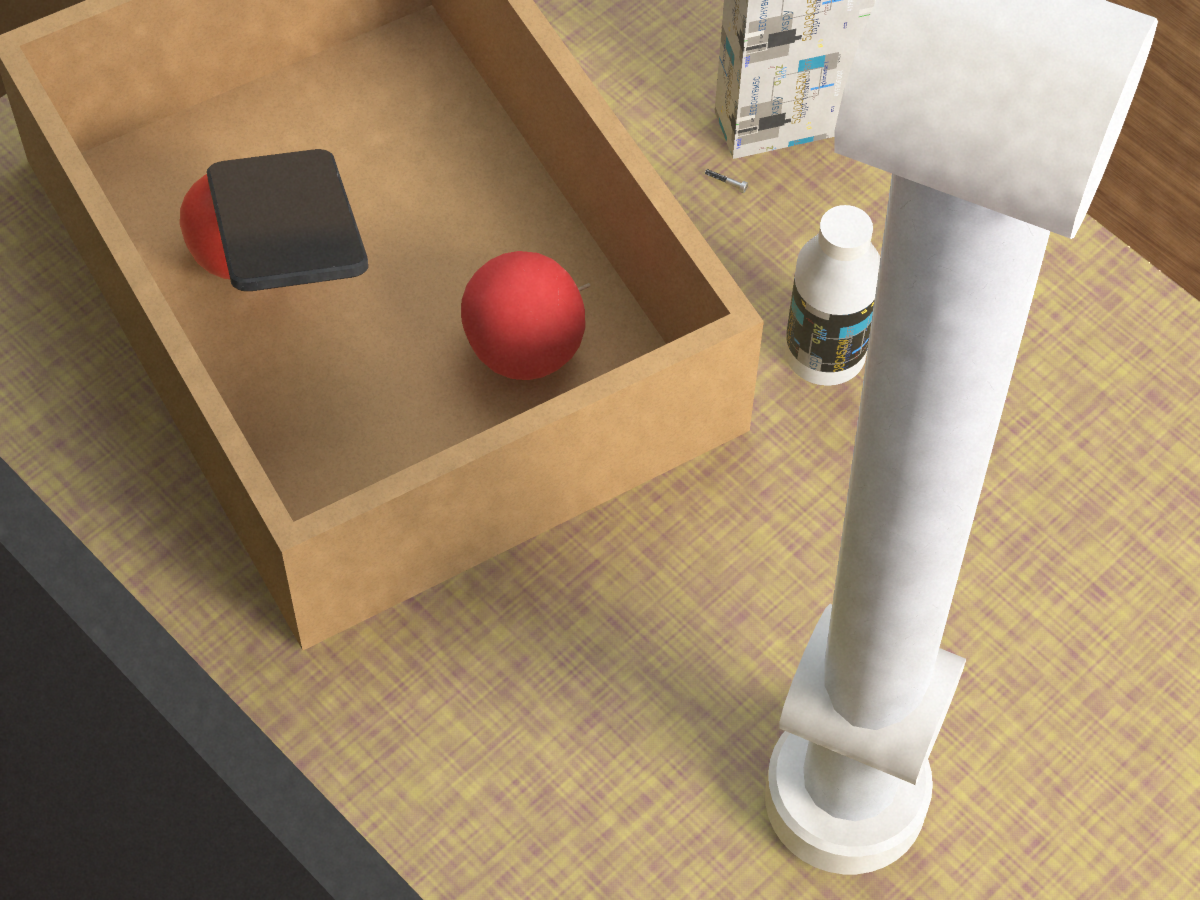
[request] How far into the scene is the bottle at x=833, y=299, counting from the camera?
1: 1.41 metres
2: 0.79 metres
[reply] 1: 1.41 metres
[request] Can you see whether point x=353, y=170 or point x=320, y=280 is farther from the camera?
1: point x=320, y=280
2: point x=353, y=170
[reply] 2: point x=353, y=170
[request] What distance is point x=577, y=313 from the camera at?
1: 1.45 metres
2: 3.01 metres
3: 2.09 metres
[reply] 1: 1.45 metres
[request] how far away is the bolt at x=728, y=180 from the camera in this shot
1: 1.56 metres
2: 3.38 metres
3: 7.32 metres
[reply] 1: 1.56 metres
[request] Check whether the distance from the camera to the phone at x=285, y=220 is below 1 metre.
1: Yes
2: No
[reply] 2: No
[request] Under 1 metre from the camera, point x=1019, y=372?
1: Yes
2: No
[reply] 2: No
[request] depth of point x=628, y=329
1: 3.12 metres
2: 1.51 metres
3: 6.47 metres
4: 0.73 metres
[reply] 2: 1.51 metres
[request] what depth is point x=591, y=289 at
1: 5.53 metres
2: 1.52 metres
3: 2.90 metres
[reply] 2: 1.52 metres
